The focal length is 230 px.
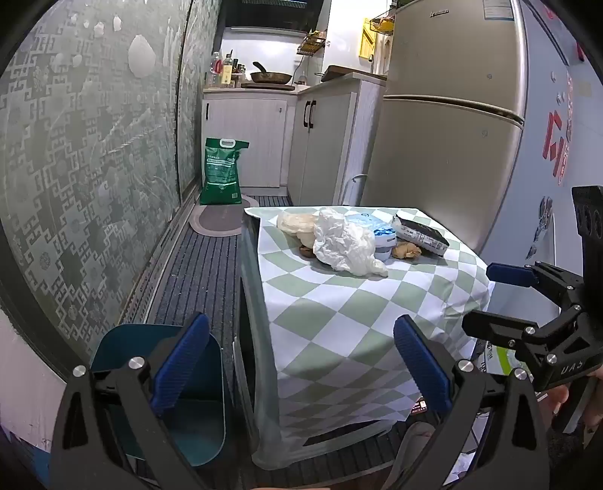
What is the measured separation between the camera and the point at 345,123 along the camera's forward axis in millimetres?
588

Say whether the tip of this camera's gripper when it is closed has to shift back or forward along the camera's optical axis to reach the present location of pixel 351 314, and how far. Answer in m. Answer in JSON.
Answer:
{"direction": "forward", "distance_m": 0.041}

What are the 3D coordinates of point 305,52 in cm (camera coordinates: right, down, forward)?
(4.4, -147.6, 125.8)

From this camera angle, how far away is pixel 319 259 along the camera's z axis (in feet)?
0.720

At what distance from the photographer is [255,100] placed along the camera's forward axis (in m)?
1.171

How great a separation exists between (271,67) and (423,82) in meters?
1.615

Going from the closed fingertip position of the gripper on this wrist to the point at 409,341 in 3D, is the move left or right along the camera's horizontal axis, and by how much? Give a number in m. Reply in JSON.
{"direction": "right", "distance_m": 0.050}

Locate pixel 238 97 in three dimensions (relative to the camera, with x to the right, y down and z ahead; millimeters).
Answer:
(-366, -920, 1140)

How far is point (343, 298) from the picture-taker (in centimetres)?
17.8

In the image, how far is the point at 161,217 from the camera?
0.774 m

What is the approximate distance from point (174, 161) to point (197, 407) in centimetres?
94.1

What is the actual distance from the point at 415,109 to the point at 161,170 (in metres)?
0.842

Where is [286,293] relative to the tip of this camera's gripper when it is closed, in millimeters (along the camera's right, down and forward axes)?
(-9, -1, 45)

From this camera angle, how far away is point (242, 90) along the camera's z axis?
111.9 cm

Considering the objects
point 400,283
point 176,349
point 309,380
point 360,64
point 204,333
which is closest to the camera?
point 176,349

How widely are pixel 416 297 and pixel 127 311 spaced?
2.118 ft

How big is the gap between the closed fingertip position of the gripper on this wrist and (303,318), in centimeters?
3.6

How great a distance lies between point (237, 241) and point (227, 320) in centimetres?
46.2

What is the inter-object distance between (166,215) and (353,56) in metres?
1.443

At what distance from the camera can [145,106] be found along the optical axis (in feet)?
1.607

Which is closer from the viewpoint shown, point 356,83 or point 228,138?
point 356,83

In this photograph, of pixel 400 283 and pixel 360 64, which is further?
pixel 360 64

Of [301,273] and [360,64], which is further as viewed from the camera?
[360,64]

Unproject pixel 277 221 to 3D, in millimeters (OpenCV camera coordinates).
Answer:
(-27, -35, 283)

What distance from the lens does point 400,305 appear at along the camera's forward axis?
183 mm

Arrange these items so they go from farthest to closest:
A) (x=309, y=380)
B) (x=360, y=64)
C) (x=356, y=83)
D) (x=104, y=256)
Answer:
(x=360, y=64)
(x=356, y=83)
(x=104, y=256)
(x=309, y=380)

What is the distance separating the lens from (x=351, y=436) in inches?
11.52
